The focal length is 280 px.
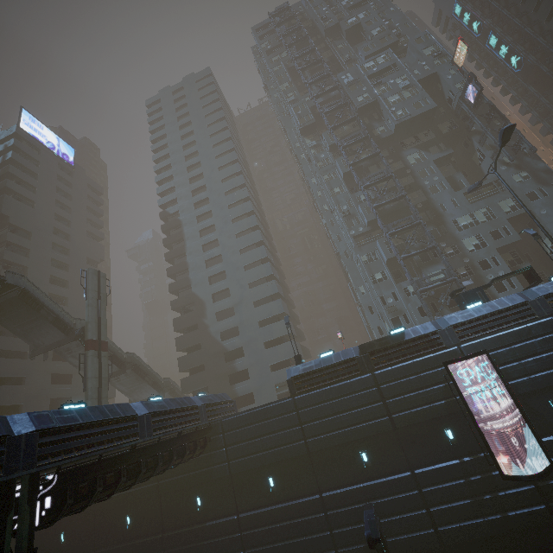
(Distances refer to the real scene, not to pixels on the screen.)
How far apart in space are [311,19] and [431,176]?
152 feet

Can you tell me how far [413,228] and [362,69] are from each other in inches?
1158

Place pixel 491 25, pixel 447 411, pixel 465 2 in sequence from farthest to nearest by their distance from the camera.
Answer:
pixel 465 2
pixel 491 25
pixel 447 411

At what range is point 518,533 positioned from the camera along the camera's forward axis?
1505cm

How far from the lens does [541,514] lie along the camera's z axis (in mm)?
14906

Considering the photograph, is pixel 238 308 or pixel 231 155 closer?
pixel 238 308

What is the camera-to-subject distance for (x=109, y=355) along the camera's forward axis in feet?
101

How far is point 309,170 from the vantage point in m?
48.3

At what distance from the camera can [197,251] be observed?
45.3 meters

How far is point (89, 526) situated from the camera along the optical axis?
21578mm

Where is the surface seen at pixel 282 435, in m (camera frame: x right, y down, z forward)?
(0.40, 11.38, 19.73)

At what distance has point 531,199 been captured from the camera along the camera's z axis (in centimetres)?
3391

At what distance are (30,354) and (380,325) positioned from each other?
39758mm

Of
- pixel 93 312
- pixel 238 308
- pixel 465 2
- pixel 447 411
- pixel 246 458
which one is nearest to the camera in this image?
pixel 447 411

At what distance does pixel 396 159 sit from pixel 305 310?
40.4 meters

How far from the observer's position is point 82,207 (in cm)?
5291

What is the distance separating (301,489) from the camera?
18.5 m

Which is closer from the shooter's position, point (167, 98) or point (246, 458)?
point (246, 458)

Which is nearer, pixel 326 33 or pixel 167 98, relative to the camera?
pixel 326 33

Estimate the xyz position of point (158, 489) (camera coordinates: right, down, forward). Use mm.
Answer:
(-8971, 16201, 21031)

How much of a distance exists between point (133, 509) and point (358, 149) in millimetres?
47106

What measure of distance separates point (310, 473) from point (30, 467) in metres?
15.7

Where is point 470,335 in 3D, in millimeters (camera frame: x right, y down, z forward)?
(13352, 4074, 19031)
